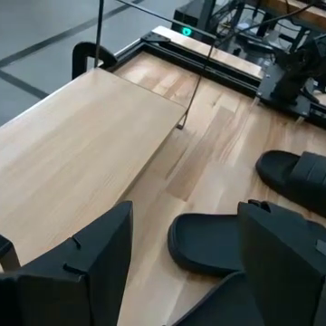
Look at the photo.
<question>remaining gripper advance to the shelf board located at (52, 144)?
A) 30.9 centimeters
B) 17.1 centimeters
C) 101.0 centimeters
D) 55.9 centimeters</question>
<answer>A</answer>
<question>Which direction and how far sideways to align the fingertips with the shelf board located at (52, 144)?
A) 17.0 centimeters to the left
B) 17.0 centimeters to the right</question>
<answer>A</answer>
